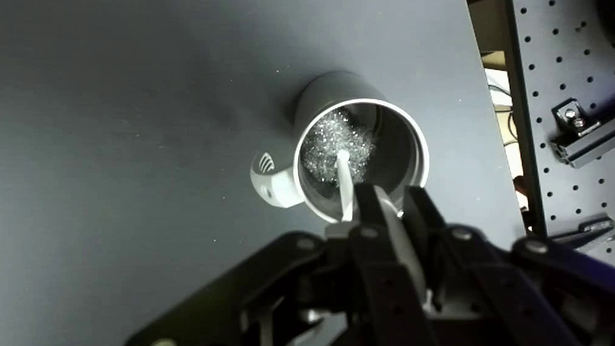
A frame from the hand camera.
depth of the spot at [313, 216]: 0.534 metres.
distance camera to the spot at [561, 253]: 0.118 metres.
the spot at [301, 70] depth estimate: 0.487 metres.
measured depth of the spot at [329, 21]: 0.473 metres.
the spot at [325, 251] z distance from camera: 0.122 metres.
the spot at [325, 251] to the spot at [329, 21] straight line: 0.396 metres.
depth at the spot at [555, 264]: 0.113 metres.
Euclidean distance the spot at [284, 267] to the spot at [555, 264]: 0.068 metres.
